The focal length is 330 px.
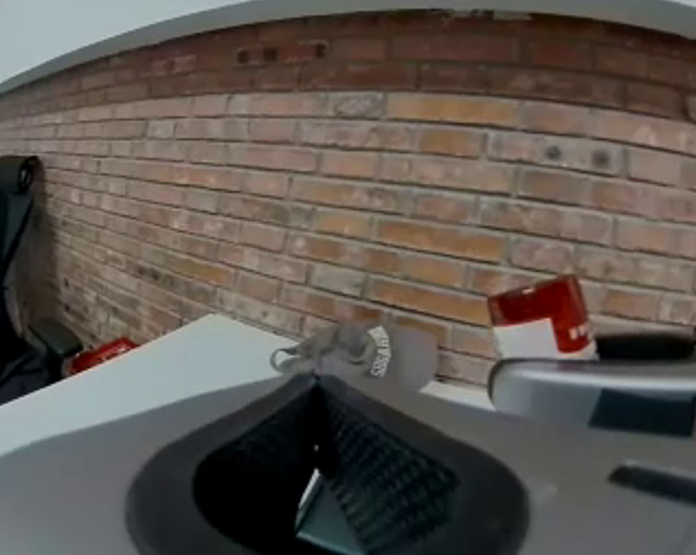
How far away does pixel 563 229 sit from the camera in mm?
522

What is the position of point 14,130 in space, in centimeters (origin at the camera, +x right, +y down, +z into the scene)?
(-168.4, -67.0, 107.7)

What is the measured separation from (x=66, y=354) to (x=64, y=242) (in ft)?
2.026

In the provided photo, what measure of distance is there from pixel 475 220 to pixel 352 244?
0.767 feet

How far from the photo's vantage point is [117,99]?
0.774m

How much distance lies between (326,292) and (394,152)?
31.4cm

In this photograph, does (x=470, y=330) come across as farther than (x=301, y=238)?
No

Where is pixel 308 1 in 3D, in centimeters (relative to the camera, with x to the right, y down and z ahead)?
(-5.9, -47.7, 44.8)

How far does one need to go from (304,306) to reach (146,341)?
602 mm

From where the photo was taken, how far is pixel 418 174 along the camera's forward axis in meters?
0.575

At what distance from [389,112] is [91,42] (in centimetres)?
83.3

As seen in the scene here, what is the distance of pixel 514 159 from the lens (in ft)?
1.699

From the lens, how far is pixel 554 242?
532mm

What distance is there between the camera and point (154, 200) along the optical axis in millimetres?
801

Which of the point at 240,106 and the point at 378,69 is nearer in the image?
the point at 378,69

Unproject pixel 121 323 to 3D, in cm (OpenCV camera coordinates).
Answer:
(-74.8, 18.1, 97.8)

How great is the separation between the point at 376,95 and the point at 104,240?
964 millimetres

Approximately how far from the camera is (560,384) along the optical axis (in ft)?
0.370

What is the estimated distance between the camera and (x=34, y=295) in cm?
124.2

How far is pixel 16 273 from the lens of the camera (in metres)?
1.295

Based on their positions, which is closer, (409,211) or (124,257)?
(409,211)
